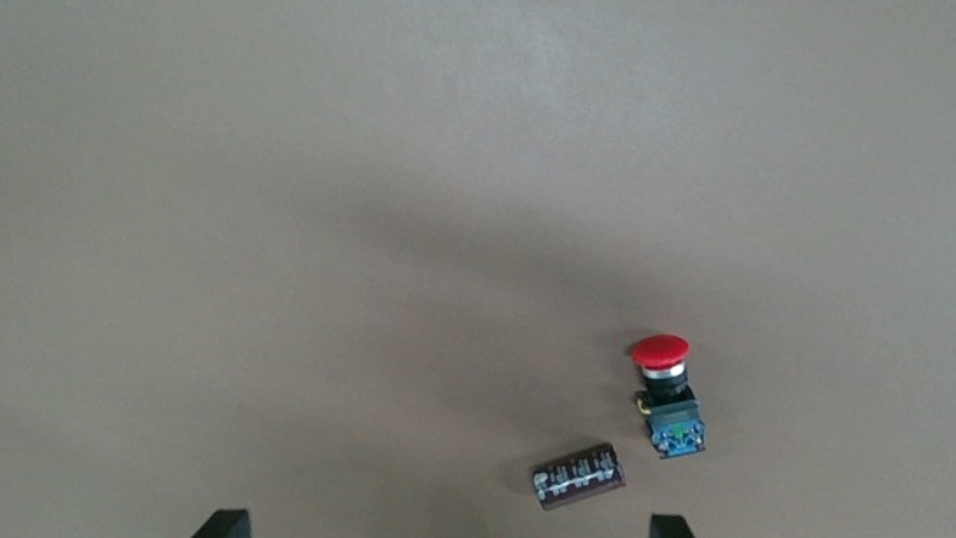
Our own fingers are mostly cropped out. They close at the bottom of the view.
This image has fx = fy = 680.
For this image, determine the depth of the red button. A rough figure will do. -> 46 centimeters.
Sideways, where's the red button compared to the fingertips? A rough figure will do. -> My estimate is 12 centimeters to the right.
